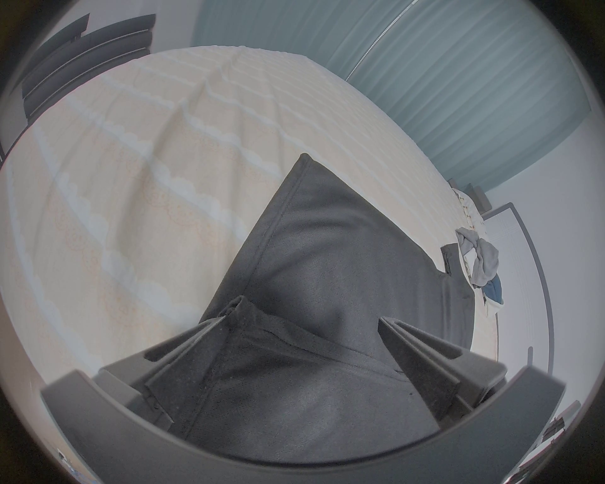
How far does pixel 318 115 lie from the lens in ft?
0.90

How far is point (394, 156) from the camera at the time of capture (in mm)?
398

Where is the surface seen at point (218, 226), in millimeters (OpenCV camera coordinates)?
(-64, -12, 117)

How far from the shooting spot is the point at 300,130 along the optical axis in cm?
21.9

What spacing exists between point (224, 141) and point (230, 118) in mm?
51

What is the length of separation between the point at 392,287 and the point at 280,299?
138 millimetres

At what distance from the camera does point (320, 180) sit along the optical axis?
17.7 centimetres

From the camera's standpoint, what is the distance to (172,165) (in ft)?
0.37

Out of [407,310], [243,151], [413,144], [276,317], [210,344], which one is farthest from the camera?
[413,144]

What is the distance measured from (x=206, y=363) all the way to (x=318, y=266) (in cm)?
10.7

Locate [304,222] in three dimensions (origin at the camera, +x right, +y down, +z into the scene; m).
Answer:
(0.003, -0.018, 0.150)

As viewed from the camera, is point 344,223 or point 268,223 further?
point 344,223

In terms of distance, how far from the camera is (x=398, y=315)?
165 millimetres

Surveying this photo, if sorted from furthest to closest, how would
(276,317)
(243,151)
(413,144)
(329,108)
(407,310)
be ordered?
(413,144)
(329,108)
(407,310)
(243,151)
(276,317)

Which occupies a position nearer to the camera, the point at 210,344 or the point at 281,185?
the point at 210,344

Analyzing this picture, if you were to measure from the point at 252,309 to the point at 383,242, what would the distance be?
17.3cm

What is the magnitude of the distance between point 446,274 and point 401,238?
174 millimetres

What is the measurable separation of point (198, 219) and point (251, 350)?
0.10 m

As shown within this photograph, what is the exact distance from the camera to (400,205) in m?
0.28

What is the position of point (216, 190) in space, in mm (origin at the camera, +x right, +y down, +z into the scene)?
(-72, -44, 126)

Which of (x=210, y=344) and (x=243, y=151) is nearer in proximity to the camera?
(x=210, y=344)

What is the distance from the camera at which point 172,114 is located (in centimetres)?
12.8

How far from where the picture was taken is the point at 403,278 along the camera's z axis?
0.630 feet
